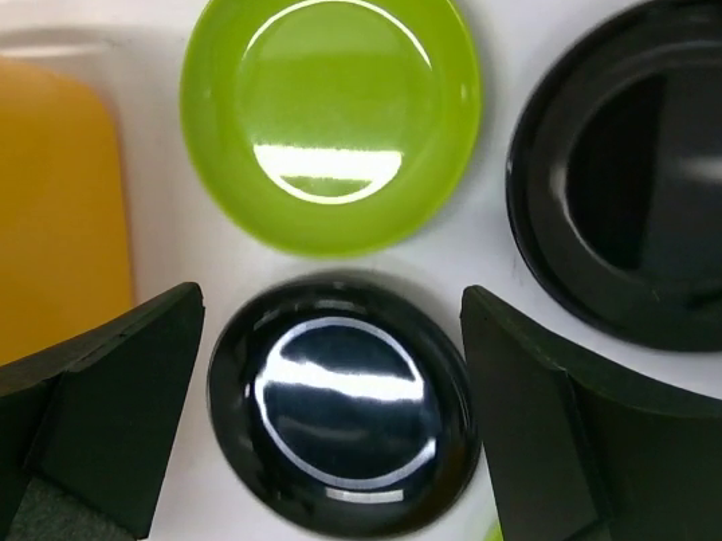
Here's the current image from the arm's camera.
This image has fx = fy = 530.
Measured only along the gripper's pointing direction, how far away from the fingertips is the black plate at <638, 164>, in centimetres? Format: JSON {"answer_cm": 8.6}
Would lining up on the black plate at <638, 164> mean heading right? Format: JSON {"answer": true}
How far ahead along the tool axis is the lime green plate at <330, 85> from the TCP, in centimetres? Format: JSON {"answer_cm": 14.0}
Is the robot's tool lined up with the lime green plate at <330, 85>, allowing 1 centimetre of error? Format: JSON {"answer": false}
